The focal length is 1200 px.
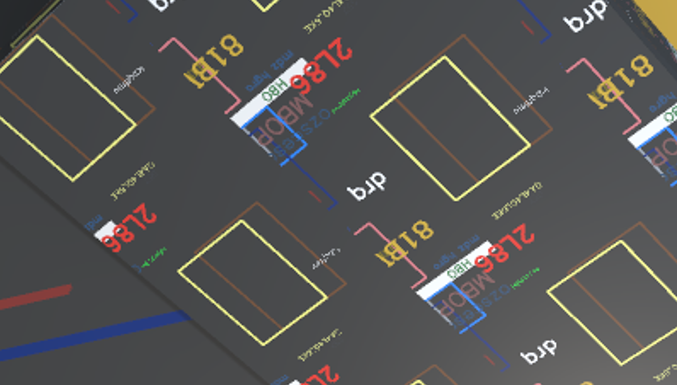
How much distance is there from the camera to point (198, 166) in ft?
0.863

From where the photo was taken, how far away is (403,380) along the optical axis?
0.952 feet

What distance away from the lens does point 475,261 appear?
0.892 feet

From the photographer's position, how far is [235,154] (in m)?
0.261

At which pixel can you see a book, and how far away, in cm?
[417, 154], 25.9 cm

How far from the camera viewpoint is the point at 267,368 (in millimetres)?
290

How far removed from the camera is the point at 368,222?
26.8 cm

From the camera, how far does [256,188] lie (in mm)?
265
